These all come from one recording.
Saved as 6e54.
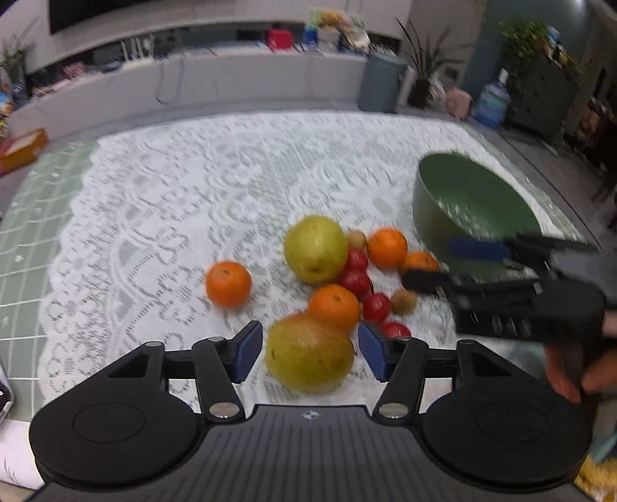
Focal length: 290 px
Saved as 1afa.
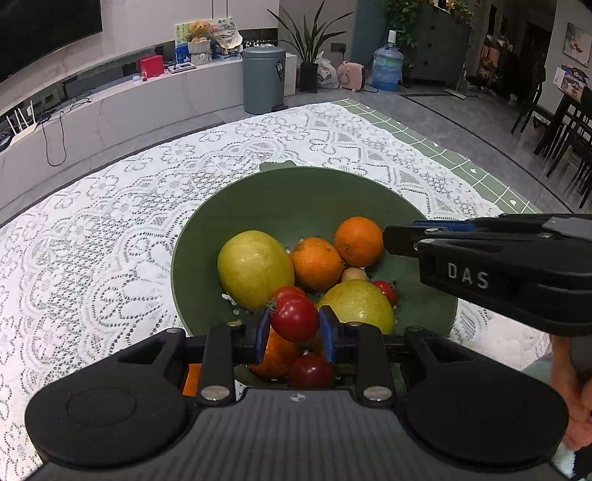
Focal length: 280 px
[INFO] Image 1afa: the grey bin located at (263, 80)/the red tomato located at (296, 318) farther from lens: the grey bin
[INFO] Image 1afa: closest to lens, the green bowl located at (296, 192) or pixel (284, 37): the green bowl located at (296, 192)
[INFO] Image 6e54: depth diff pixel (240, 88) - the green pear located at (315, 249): 46.3 in
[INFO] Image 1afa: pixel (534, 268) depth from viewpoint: 2.2 in
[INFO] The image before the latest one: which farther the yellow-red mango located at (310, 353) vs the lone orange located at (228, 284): the lone orange
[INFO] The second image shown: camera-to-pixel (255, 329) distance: 4.3 in
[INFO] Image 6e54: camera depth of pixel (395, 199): 15.8 in
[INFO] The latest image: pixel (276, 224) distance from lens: 10.0 in
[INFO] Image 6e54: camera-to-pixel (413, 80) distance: 66.4 in
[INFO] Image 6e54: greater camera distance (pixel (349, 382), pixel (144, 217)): pixel (144, 217)
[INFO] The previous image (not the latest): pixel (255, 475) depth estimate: 1.6 in
